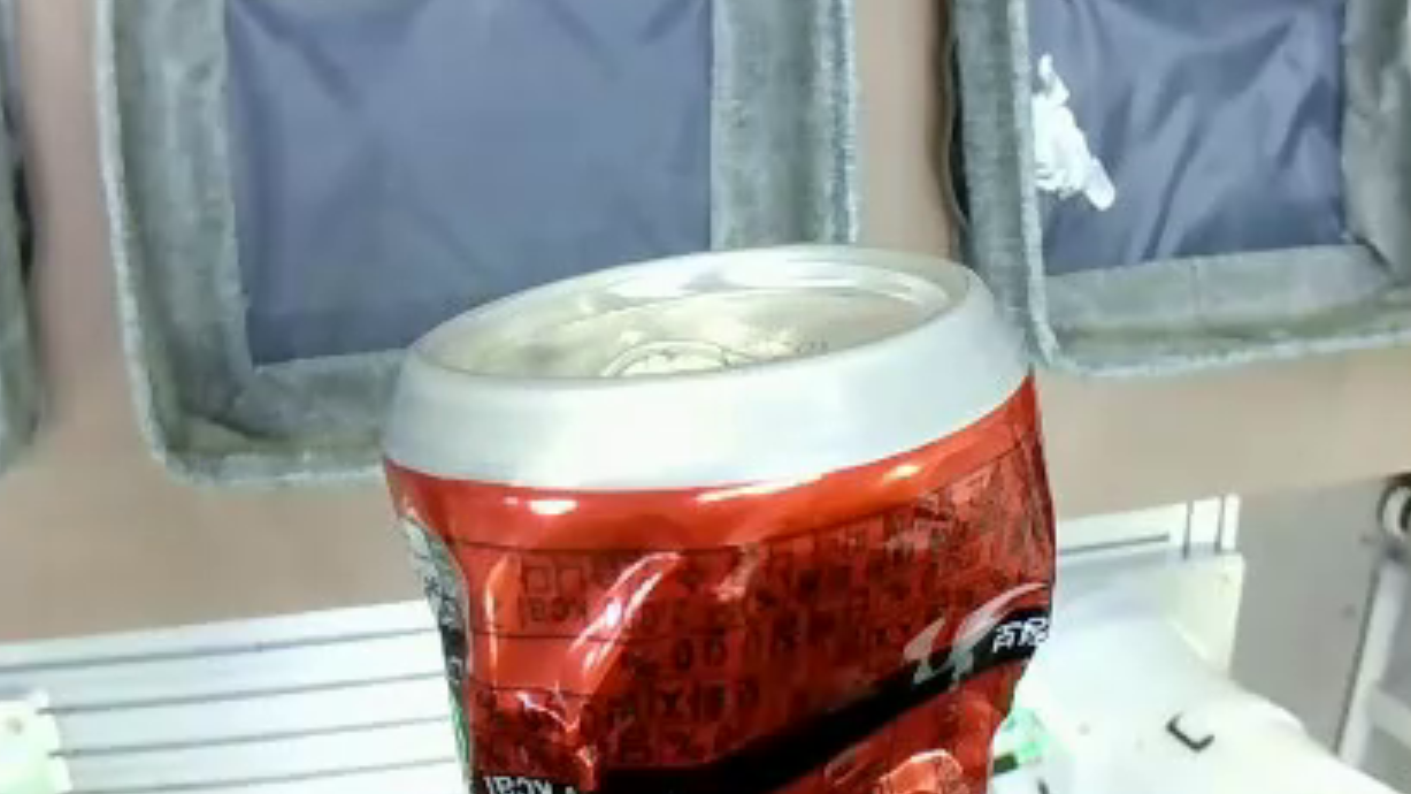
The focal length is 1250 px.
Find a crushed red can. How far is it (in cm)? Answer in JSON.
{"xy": [726, 678], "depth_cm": 10.3}
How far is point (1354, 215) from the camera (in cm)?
63.2
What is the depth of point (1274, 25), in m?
0.590
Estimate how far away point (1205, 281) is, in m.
0.620
